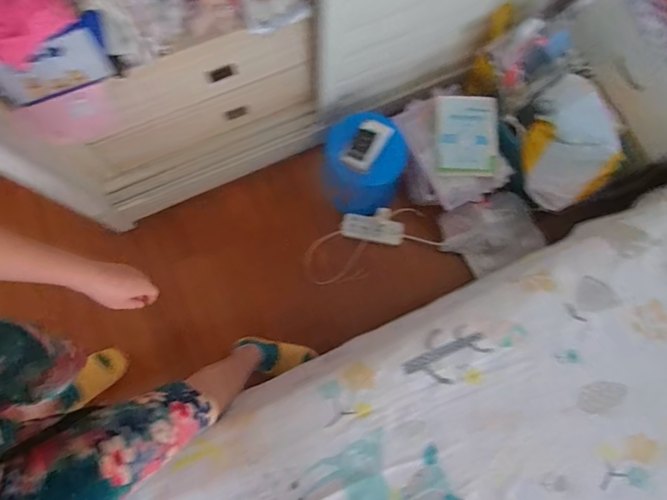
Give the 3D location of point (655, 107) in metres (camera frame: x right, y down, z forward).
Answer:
(0.835, -0.369, 1.007)

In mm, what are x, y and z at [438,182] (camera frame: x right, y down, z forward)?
(317, -204, 1174)

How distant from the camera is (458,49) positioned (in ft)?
3.975

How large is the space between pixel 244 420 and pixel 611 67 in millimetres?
1294

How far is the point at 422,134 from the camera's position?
1.177 meters

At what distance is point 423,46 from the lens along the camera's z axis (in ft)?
3.634

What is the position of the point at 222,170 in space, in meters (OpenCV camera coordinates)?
(-0.354, -0.256, 1.241)

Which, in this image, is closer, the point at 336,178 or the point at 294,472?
the point at 294,472

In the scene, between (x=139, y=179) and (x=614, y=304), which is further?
(x=139, y=179)

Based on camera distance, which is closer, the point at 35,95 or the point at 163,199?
the point at 35,95

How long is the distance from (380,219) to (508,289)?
0.518 meters

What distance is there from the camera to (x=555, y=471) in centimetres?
76.6

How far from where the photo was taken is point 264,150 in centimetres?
125.1

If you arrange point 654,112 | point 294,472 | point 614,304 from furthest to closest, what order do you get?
point 654,112
point 614,304
point 294,472

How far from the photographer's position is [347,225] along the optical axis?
4.267 feet

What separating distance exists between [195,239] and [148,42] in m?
0.720

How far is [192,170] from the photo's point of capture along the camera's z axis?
47.70 inches

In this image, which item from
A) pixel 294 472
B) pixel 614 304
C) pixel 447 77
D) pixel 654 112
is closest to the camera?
pixel 294 472

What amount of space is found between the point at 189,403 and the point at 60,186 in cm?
76.0

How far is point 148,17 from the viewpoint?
80.3 centimetres

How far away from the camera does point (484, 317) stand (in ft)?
2.691

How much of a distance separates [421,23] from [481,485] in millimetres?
1086

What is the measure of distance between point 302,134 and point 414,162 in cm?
36.5
